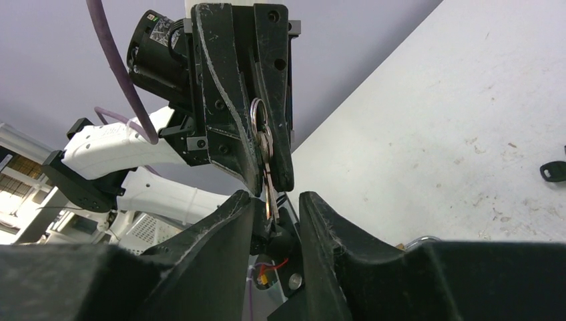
**Do you think the spot at (x=344, y=53) or the spot at (x=551, y=192) is closer to the camera? Return JSON.**
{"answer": "spot at (x=551, y=192)"}

**Which object, the spot at (x=81, y=192) or the spot at (x=238, y=209), has more distance to the camera? Return JSON.**
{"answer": "spot at (x=81, y=192)"}

**At what distance from the camera does the spot at (x=63, y=130) appear in centimetres? Return JSON.**
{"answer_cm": 64.4}

**Could you estimate how far the spot at (x=483, y=37) is from the camera in centimetres? Return JSON.**
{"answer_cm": 54.0}

